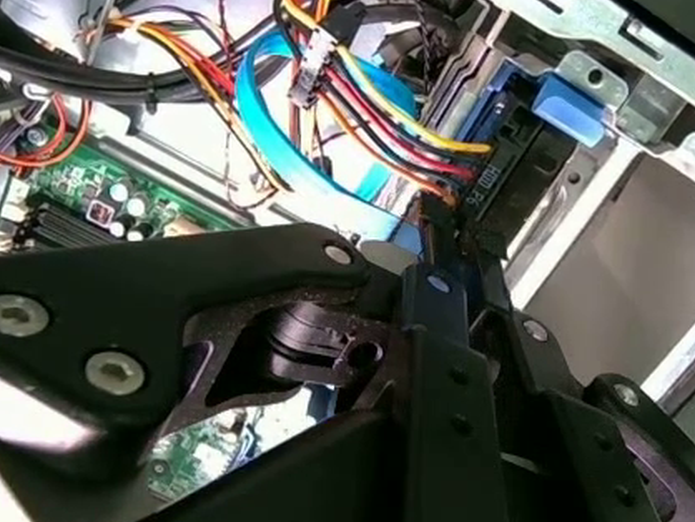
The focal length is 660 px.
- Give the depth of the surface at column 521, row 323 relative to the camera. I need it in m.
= 0.12
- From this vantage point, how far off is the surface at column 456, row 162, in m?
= 0.16
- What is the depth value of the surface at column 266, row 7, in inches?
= 12
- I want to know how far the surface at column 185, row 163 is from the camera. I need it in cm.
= 33
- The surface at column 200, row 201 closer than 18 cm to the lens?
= Nope
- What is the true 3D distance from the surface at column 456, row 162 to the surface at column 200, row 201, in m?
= 0.19
